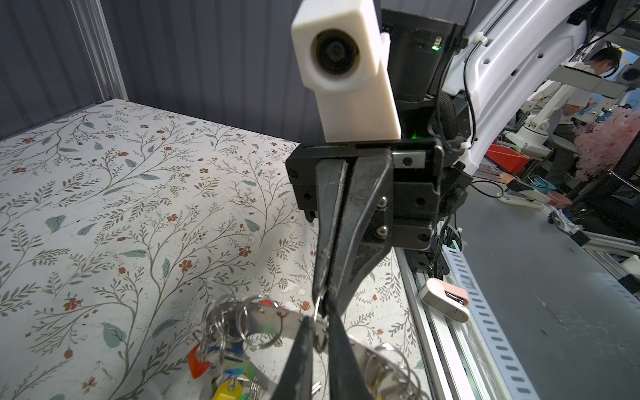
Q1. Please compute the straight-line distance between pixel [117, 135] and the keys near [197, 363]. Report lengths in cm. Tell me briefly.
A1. That's roughly 48 centimeters.

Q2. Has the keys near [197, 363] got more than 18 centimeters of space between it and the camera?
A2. Yes

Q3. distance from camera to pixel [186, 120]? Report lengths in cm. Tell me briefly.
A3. Approximately 58 centimeters.

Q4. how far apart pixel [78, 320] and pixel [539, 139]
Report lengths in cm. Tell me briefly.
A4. I get 152 centimeters.

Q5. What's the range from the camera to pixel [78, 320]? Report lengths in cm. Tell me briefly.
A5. It's 23 centimeters away.

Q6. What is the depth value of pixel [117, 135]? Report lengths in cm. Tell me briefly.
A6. Approximately 47 centimeters.

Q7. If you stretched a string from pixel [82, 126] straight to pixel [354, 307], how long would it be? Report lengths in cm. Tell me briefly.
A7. The distance is about 62 centimeters.

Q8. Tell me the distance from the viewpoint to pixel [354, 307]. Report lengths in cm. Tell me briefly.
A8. 30 centimeters or so.

